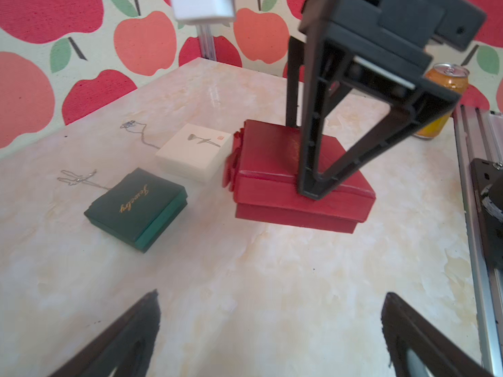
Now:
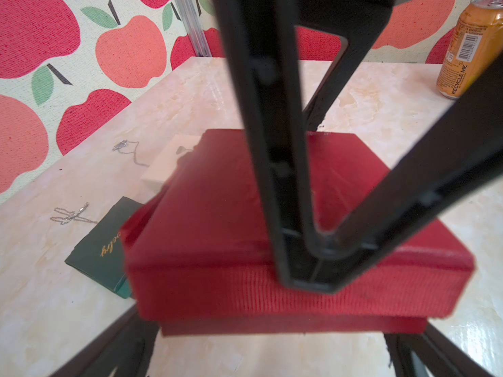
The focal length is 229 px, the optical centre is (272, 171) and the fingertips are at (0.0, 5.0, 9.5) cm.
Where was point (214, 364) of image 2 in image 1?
[213, 306]
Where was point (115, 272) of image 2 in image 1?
[133, 227]
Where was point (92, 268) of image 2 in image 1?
[110, 221]
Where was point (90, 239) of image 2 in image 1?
[108, 198]
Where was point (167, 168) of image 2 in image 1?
[179, 150]
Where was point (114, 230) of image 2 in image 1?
[132, 193]
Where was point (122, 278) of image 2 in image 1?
[140, 231]
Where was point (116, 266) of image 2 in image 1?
[133, 223]
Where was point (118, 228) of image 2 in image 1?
[136, 191]
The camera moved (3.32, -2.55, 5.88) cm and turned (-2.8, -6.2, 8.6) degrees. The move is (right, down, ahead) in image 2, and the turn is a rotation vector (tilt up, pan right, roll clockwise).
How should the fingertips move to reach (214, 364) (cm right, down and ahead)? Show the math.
Match in image 1: (213, 306)
Lens distortion: small
With the camera's turn undone = (213, 306) rotated by (2.8, 6.2, -8.6) degrees = (259, 294)
Parallax in y = 294 - 364 = -70 px
Pixels from centre = 294 - 171 = 123 px
Depth = (focal length · move down - pixels from centre · move ahead) / parallax = (229 · (-2.55) - 123 · 5.88) / (-70) = (-583.95 - 723.24) / (-70) = -1307.19 / (-70) = 18.7 cm
Right of the camera ≈ -4.7 cm
Down from the camera ≈ 14.8 cm
Offset = (right, down, depth) - fingertips = (-4.7, 14.8, 18.7) - (0.0, 5.0, 9.5) = (-4.7, 9.8, 9.2) cm
Between the fingers? no
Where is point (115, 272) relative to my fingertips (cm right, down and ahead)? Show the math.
Match in image 1: (133, 227)
Lens distortion: small
With the camera's turn undone = (133, 227) rotated by (2.8, 6.2, -8.6) degrees = (175, 230)
Parallax in x = 175 - 115 = 60 px
Pixels from centre = 175 - 272 = -97 px
Depth = (focal length · move right - pixels from centre · move ahead) / parallax = (229 · 3.32 - (-97) · 5.88) / 60 = (760.28 - (-570.36)) / 60 = 1330.64 / 60 = 22.2 cm
Right of the camera ≈ -15.2 cm
Down from the camera ≈ 9.2 cm
Offset = (right, down, depth) - fingertips = (-15.2, 9.2, 22.2) - (0.0, 5.0, 9.5) = (-15.2, 4.2, 12.7) cm
Between the fingers? no
